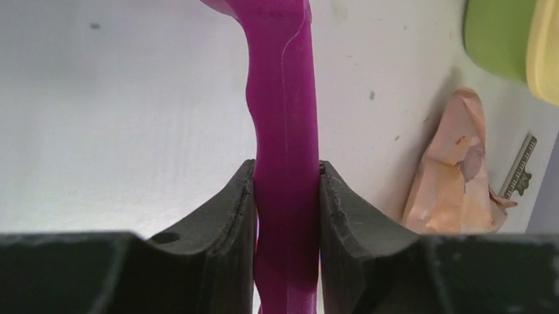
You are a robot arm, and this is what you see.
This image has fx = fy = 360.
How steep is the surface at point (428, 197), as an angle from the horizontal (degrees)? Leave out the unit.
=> 43
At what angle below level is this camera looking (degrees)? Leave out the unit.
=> 46
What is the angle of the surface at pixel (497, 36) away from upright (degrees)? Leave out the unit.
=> 23
